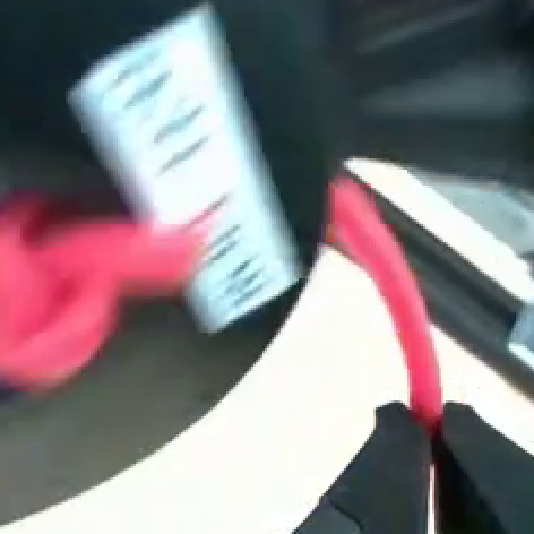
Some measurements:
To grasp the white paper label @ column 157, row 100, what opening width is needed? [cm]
1.2 centimetres

